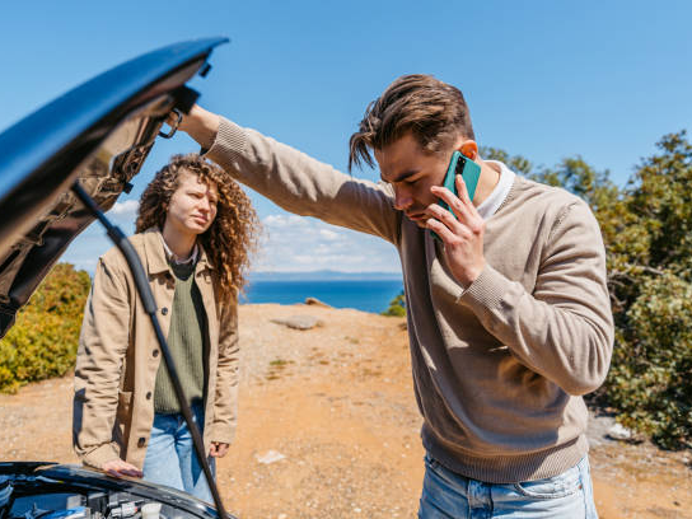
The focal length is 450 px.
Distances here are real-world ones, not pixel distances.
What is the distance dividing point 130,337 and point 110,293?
0.25m

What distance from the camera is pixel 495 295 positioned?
1220 millimetres

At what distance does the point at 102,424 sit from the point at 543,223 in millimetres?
1979

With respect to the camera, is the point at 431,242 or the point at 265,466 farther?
the point at 265,466

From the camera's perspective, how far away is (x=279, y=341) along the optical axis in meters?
10.5

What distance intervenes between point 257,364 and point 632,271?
6539 mm

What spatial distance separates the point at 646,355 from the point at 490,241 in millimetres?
5582

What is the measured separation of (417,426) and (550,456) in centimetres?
464

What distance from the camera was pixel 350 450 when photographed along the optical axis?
17.2 ft

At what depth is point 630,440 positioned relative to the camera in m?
5.34

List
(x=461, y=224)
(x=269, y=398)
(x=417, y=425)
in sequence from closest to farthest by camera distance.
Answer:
(x=461, y=224) → (x=417, y=425) → (x=269, y=398)

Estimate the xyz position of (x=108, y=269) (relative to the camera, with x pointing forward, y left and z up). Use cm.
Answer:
(211, 112, -4)

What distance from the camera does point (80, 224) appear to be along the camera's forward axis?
3.48 ft

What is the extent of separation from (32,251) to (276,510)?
12.7ft

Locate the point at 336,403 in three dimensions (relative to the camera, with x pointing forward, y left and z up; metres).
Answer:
(6.78, 0.15, -2.17)

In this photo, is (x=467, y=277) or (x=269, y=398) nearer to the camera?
(x=467, y=277)

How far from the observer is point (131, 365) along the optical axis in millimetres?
2163

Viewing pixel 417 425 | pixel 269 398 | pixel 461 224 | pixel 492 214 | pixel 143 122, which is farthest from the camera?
pixel 269 398

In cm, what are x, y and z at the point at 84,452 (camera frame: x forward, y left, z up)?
(194, 114, -84)

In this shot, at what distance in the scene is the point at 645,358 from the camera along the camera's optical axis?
5818 millimetres

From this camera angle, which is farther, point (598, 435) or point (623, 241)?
point (623, 241)

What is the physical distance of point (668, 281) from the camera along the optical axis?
5.78 m

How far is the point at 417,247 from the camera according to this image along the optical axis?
1655 millimetres
